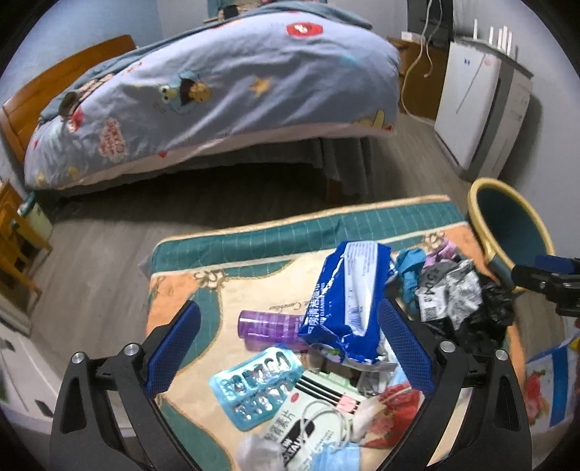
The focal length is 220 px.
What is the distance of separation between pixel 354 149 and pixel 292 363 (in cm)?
46.8

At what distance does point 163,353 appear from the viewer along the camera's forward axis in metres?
0.07

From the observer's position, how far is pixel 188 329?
0.09m

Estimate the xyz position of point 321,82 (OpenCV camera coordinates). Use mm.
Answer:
(58, -289, 333)

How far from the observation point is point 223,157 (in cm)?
55.3

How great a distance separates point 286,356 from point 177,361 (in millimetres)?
160

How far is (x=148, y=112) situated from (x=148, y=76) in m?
0.11

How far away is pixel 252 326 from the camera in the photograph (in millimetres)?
214

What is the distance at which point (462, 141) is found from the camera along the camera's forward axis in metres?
0.66

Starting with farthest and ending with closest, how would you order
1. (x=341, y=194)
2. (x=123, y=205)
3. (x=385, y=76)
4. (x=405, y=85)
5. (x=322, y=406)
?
(x=405, y=85) → (x=123, y=205) → (x=341, y=194) → (x=385, y=76) → (x=322, y=406)

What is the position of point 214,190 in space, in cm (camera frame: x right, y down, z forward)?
(-26.7, -17.5, 74.7)

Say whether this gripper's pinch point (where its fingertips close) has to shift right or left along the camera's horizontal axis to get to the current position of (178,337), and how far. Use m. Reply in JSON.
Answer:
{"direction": "left", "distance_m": 0.048}

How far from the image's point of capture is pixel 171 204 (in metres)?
0.73

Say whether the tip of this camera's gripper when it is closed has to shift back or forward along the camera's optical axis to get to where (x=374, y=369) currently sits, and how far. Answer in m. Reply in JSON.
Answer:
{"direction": "forward", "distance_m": 0.036}

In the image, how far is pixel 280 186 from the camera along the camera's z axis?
729mm

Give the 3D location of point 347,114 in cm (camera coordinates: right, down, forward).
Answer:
(10.6, -22.9, 35.5)

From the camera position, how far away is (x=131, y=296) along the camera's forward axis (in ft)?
1.71

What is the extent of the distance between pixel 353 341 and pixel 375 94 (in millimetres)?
392

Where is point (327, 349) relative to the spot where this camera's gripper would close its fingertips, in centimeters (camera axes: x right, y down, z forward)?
(3.3, 6.1, 4.6)

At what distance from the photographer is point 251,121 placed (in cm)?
41.3

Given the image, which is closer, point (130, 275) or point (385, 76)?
point (385, 76)

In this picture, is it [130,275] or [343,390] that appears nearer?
[343,390]

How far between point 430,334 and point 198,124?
55.7 cm

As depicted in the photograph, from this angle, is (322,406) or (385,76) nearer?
(322,406)

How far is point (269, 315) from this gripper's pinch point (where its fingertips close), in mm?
103

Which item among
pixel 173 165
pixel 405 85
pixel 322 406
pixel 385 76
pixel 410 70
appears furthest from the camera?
pixel 405 85

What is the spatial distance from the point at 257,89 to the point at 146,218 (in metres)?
0.60
